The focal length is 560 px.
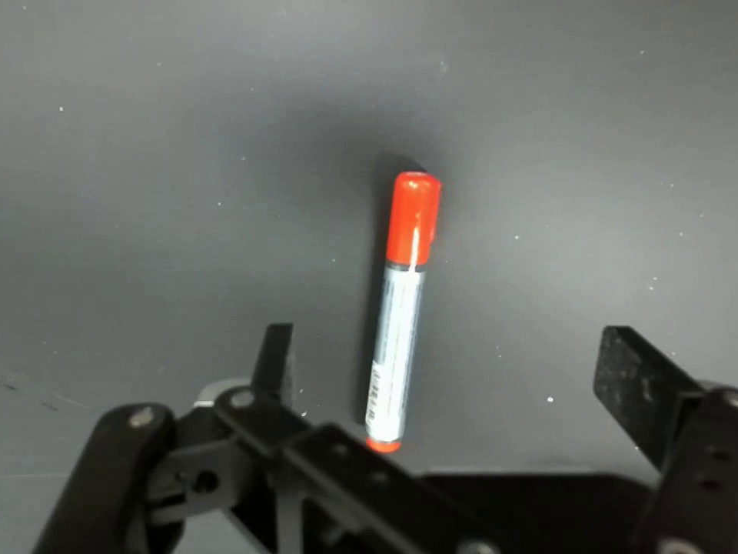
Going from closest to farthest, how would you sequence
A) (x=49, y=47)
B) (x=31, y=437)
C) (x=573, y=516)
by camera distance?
1. (x=573, y=516)
2. (x=49, y=47)
3. (x=31, y=437)

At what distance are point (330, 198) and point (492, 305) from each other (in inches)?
3.57

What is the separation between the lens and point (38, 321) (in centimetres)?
25.3

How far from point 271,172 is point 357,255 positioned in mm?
52

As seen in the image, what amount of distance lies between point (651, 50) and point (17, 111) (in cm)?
25.7

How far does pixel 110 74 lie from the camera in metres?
0.221

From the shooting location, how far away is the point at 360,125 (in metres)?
0.234

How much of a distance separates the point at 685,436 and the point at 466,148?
0.164 m

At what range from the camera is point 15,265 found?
24.4 cm

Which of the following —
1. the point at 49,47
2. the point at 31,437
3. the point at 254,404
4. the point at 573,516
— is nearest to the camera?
the point at 573,516

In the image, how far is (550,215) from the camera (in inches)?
9.96

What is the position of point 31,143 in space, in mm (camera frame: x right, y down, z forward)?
(-140, -55, 228)

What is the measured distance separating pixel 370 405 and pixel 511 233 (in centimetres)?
10.2

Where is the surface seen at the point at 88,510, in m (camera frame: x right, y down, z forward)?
(-0.042, 0.035, 0.082)

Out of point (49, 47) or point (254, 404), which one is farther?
point (49, 47)

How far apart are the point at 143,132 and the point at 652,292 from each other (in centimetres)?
23.7

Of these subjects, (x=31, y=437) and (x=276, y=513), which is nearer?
(x=276, y=513)

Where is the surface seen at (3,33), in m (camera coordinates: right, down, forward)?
(-0.142, -0.095, 0.214)

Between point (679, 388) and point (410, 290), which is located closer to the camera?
point (679, 388)

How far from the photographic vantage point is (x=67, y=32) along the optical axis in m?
0.215

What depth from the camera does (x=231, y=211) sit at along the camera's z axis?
243 millimetres

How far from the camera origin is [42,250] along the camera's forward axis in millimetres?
243

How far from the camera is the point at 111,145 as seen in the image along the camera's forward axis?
23.0 centimetres
